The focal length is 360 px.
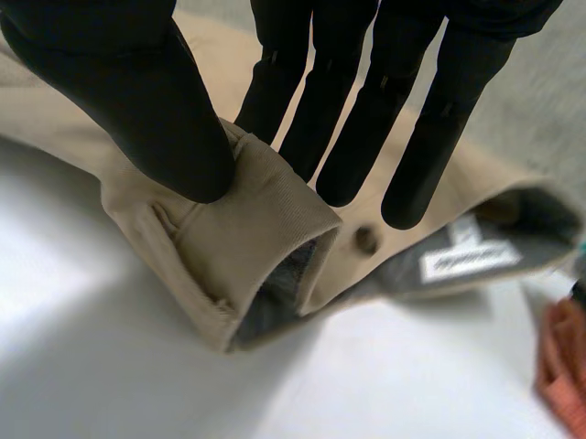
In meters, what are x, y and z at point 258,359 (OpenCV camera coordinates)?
(-0.016, 0.072, 0.181)

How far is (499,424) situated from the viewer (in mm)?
220

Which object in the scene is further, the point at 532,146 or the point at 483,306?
the point at 532,146

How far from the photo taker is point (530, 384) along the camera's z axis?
26.2 centimetres

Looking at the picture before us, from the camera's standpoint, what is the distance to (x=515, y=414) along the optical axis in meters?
0.231

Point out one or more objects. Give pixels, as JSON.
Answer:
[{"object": "white label", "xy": [461, 262]}, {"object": "button", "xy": [366, 240]}]

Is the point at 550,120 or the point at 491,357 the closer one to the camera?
the point at 491,357

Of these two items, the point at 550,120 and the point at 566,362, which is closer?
the point at 566,362

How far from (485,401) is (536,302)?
0.692ft

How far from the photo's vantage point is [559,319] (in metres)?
0.338

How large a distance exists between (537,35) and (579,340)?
1.402ft

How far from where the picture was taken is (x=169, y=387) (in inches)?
6.05

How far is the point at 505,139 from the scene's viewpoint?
552 millimetres

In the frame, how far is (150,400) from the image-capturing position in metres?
0.147

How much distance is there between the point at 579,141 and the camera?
1.696 ft

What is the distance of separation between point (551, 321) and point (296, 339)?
0.931 feet

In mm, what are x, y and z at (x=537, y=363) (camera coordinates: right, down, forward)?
(197, 117, 284)
